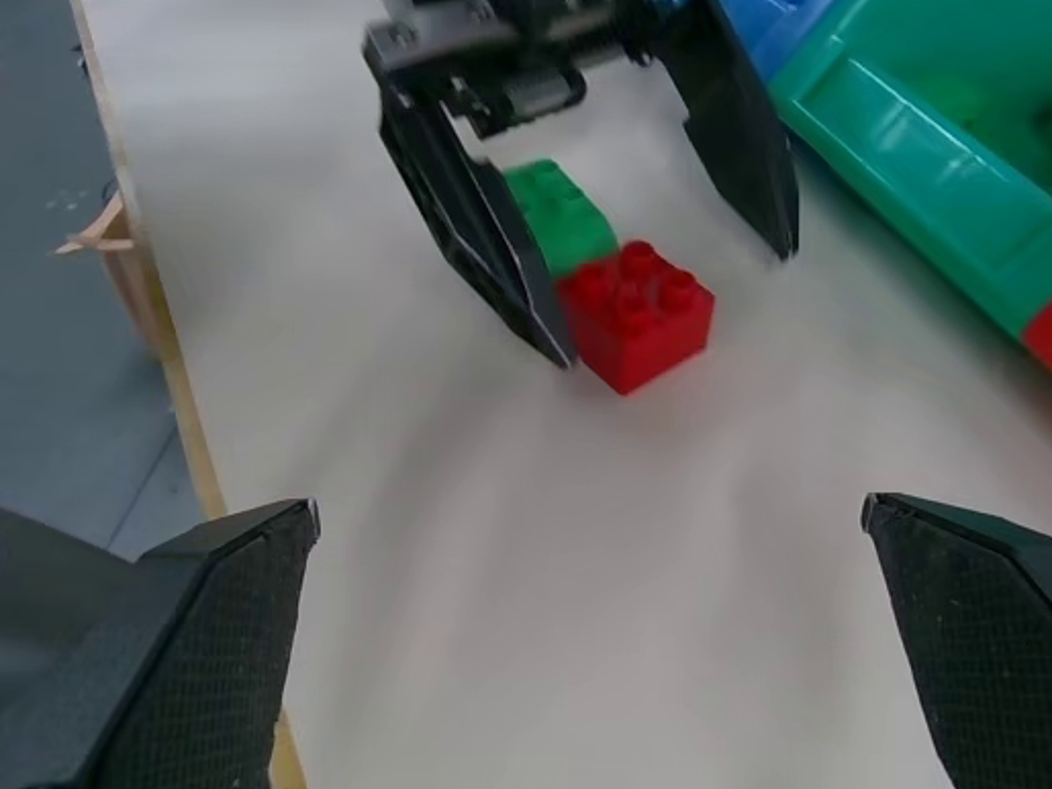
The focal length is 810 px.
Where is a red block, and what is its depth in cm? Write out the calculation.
Position in the image: (638, 311)
Endpoints: (606, 257), (670, 366)
Apparent size = sqrt((670 - 606)**2 + (366 - 257)**2) = 126 px
True size ~ 3.5 cm
Depth = focal length * true size / apparent size = 810 * 3.5 / 126 = 22.5 cm
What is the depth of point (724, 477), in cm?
20.0
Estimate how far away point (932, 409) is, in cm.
21.1
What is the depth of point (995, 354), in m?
0.222
